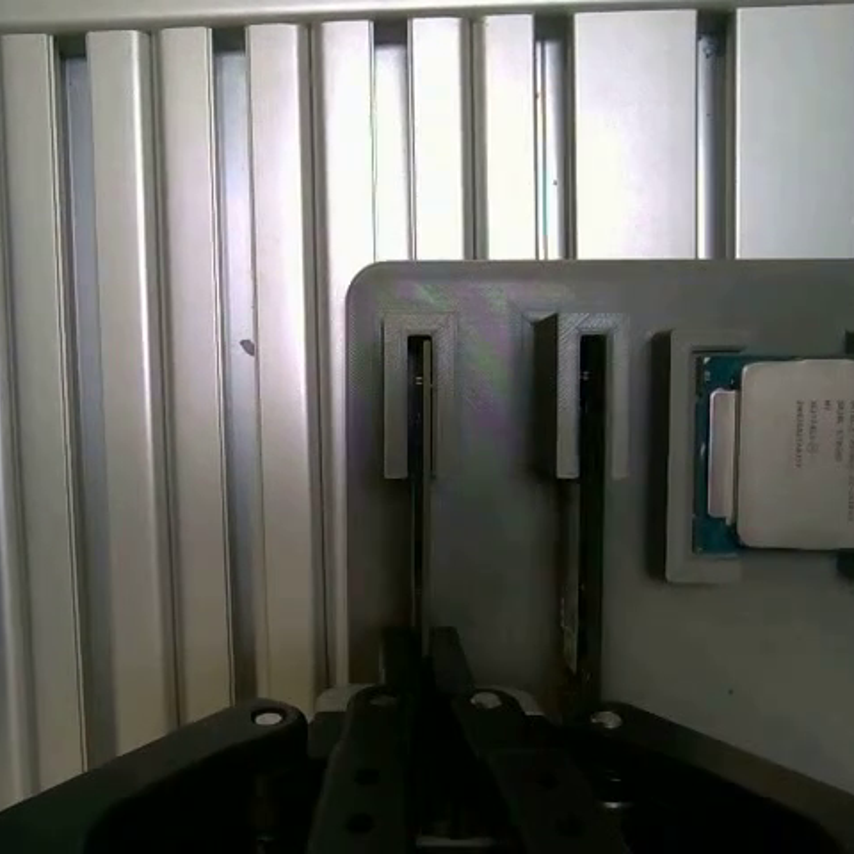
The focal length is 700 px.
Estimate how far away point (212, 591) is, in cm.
18.3
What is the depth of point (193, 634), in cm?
18.3
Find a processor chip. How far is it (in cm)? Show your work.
Position in the image: (824, 422)
Opposite edges: (823, 360), (823, 548)
Span in pixels = 548 − 360 = 188 px
Physical span ≈ 4.2 cm
Distance = focal length × physical span / span in pixels = 700 × 4.2 / 188 = 15.6 cm
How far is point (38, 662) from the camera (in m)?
0.18
